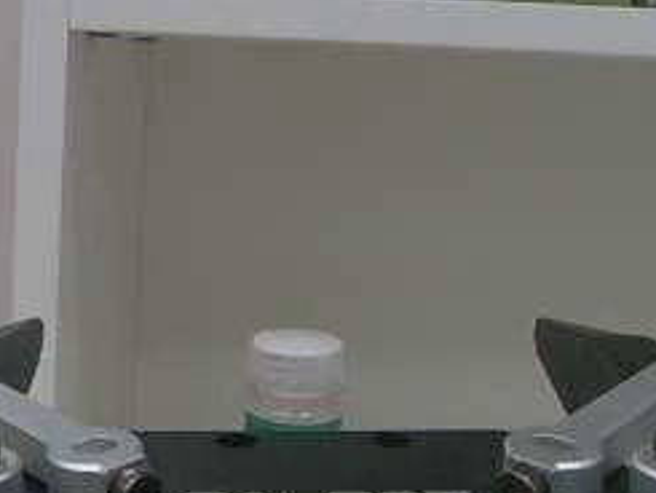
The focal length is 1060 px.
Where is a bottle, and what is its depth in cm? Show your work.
Position in the image: (295, 365)
Opposite edges: (250, 381), (346, 381)
Size in pixels = 346 − 250 = 96 px
True size ≈ 4.0 cm
Depth = focal length × true size / size in pixels = 1060 × 4.0 / 96 = 44.2 cm
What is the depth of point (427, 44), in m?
0.407
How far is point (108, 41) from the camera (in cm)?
49.0
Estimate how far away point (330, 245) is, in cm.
64.0
